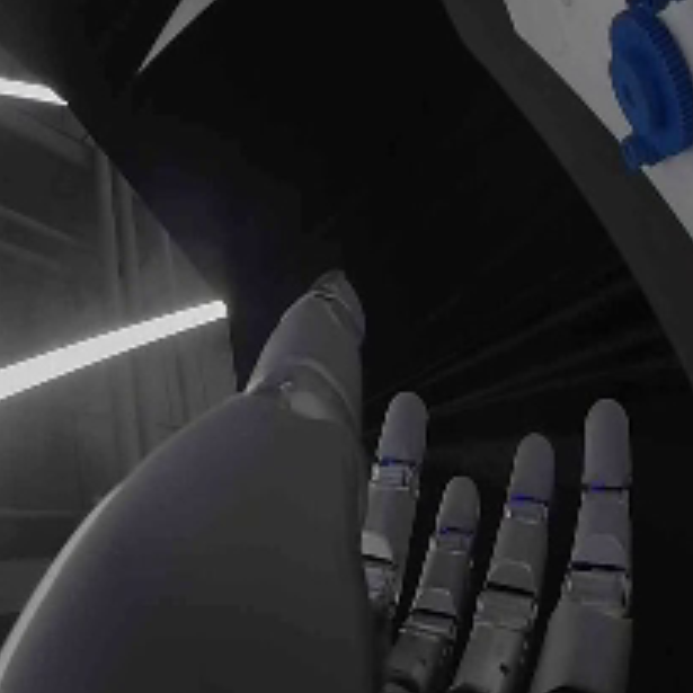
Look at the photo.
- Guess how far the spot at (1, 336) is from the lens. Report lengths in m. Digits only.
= 2.188
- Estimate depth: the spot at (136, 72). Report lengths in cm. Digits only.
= 135.8
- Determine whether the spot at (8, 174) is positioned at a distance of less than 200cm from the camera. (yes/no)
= no
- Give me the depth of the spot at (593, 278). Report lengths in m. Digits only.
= 1.182
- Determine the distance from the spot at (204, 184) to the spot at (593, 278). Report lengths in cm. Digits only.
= 130.0
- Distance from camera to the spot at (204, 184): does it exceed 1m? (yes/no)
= yes
